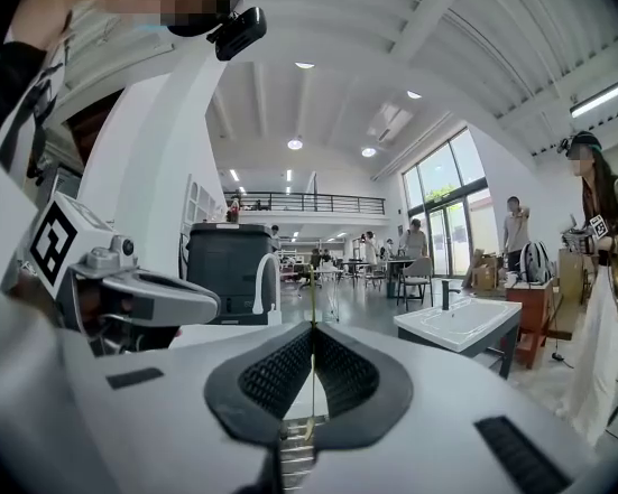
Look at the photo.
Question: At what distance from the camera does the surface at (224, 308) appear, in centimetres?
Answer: Its depth is about 91.1 cm.

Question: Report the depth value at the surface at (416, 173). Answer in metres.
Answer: Approximately 5.230 m.

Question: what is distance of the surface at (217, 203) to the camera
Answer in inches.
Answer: The surface at (217, 203) sits about 115.9 in away.

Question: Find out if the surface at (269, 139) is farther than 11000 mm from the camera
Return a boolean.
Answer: False

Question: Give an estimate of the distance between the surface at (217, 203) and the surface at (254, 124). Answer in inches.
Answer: It's about 154.0 in.

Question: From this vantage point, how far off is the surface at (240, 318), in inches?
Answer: Around 36.7 in.

